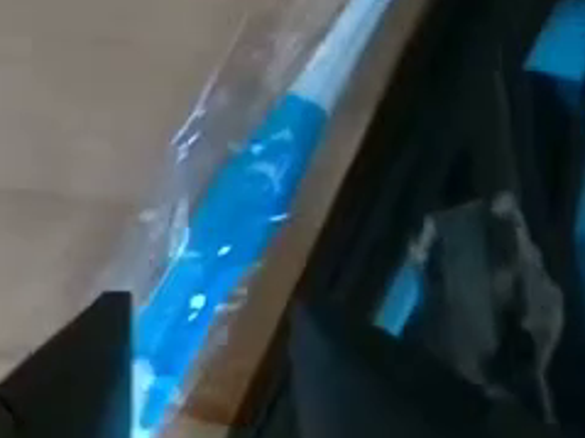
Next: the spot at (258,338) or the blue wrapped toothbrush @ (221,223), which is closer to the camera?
blue wrapped toothbrush @ (221,223)
